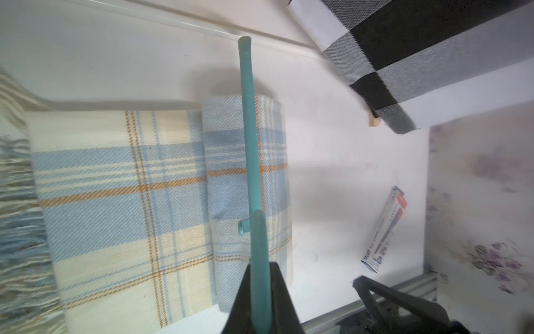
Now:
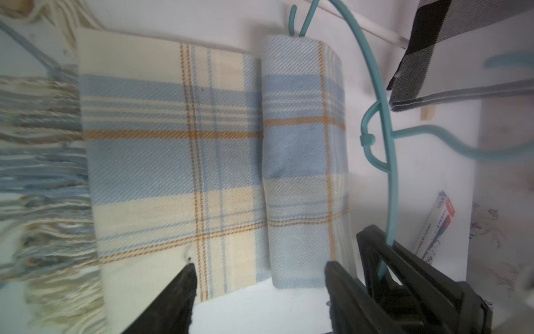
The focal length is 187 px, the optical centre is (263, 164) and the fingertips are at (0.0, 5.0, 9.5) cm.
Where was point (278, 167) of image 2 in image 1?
[219, 210]
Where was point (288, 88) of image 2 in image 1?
[225, 142]
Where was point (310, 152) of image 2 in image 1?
[246, 199]
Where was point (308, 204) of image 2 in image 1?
[244, 243]
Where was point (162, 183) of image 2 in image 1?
[117, 233]
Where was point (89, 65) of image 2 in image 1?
[40, 144]
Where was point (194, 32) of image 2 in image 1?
[134, 93]
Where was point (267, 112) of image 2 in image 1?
[207, 164]
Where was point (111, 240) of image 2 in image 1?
[72, 288]
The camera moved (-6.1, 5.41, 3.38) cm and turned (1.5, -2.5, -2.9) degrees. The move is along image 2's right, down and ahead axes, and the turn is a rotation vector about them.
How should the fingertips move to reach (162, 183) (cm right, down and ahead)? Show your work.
Match in image 1: (117, 233)
Lens distortion: small, but non-square pixels can throw off triangulation
Depth ≈ 18.3 cm
Right of the camera ≈ -9.9 cm
Down from the camera ≈ 1.7 cm
From the fingertips = (right, down, depth) - fingertips = (-9.9, 1.7, 18.3) - (0.0, 5.0, 9.5) = (-9.9, -3.3, 8.8) cm
Between the fingers? no
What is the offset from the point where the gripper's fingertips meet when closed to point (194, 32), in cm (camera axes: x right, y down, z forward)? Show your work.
Match in image 1: (134, 93)
Lens distortion: small
Corrected for the turn = (134, 93) rotated by (-1.5, 2.5, 2.9) degrees = (150, 94)
Parallax in y = 94 - 32 = 62 px
Pixels from centre = 94 - 164 = -70 px
Depth = (focal length · move down - pixels from centre · move ahead) / parallax = (187 · 5.41 - (-70) · 3.38) / 62 = (1011.67 - (-236.6)) / 62 = 1248.27 / 62 = 20.1 cm
Right of the camera ≈ -7.5 cm
Down from the camera ≈ -13.3 cm
From the fingertips = (right, down, depth) - fingertips = (-7.5, -13.3, 20.1) - (0.0, 5.0, 9.5) = (-7.5, -18.3, 10.6) cm
Between the fingers? no
